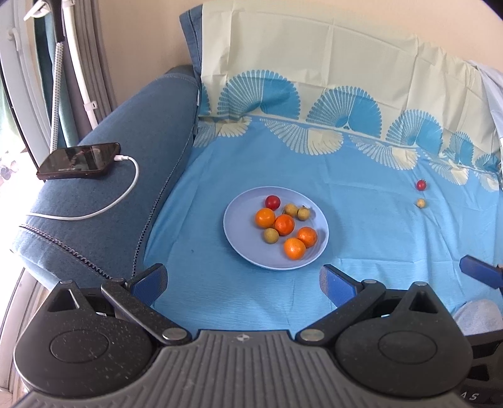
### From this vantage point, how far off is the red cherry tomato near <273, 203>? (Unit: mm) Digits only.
456

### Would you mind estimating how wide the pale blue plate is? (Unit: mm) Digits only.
193

